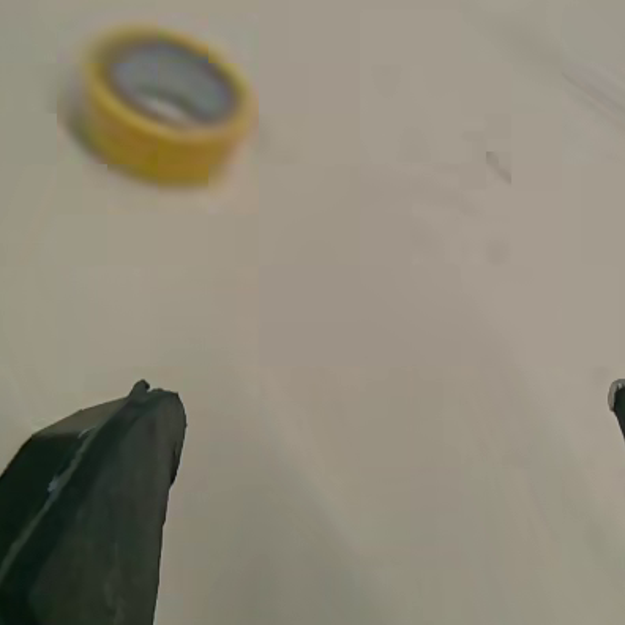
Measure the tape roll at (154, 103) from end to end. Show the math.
True size: about 4.8 cm
Edges: (84, 80), (245, 134)
Apparent size = sqrt((245 - 84)^2 + (134 - 80)^2) = 170 px
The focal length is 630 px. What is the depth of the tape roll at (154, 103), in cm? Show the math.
Distance from the camera = focal length * true size / apparent size = 630 * 4.8 / 170 = 17.8 cm
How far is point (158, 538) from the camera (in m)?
0.09
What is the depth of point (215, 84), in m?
0.20
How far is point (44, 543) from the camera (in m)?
0.06
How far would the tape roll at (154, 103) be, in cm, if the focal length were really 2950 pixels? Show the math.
Distance from the camera = focal length * true size / apparent size = 2950 * 4.8 / 170 = 83.3 cm
